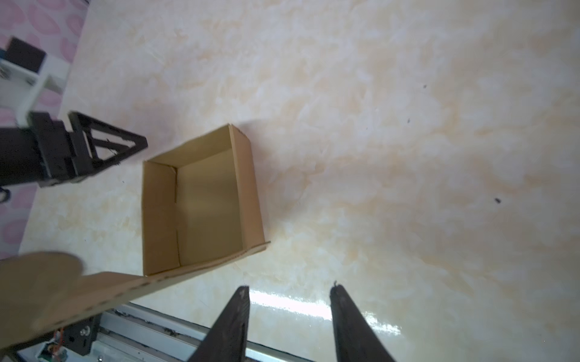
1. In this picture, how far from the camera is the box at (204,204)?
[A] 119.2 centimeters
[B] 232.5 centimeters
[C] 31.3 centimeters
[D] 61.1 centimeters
[C] 31.3 centimeters
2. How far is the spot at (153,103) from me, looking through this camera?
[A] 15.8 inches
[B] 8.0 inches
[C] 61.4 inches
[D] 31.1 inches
[A] 15.8 inches
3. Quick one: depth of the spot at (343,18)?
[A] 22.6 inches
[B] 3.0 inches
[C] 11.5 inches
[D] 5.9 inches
[C] 11.5 inches
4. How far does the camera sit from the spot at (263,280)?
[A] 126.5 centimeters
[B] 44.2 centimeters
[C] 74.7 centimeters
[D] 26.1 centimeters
[D] 26.1 centimeters
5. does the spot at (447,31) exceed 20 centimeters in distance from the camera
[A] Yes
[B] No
[A] Yes
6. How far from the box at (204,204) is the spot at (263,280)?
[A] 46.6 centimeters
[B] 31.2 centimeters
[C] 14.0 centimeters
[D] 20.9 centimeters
[C] 14.0 centimeters
